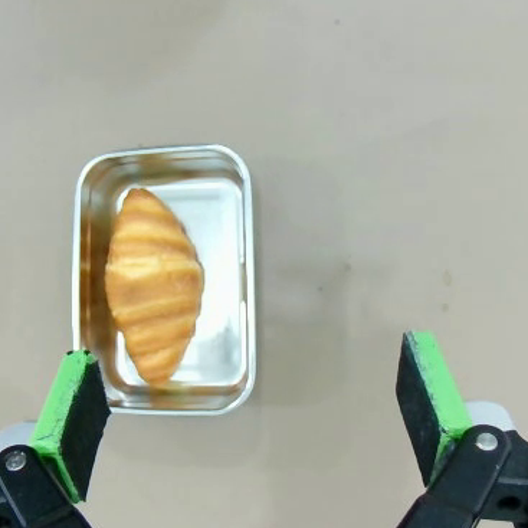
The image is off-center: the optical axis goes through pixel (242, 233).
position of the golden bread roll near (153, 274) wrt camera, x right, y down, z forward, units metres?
(-0.061, 0.028, 0.357)
